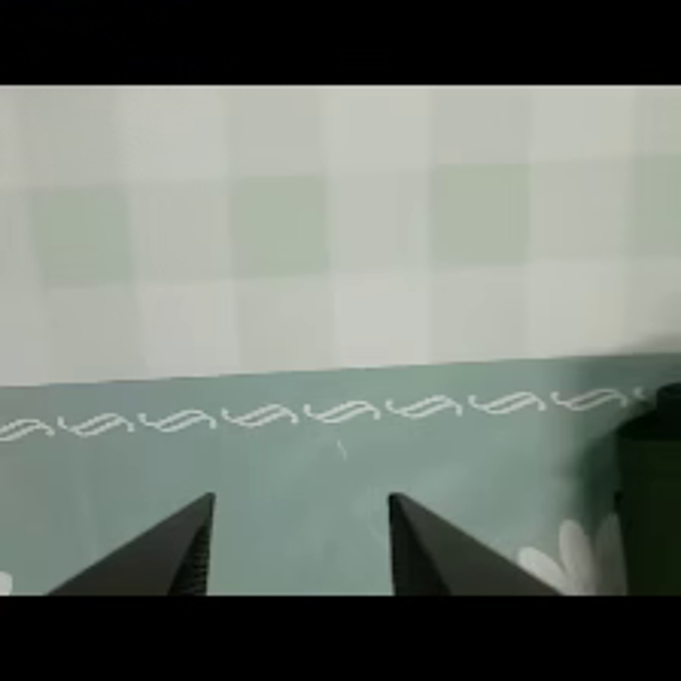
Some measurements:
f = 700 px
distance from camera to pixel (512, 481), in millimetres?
Approximately 325 mm
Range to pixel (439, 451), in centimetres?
Approximately 32.1 cm
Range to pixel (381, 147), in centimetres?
Approximately 29.1 cm
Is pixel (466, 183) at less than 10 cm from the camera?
No
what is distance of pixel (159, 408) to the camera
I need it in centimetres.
Approximately 31.4 cm
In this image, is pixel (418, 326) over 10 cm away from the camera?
Yes
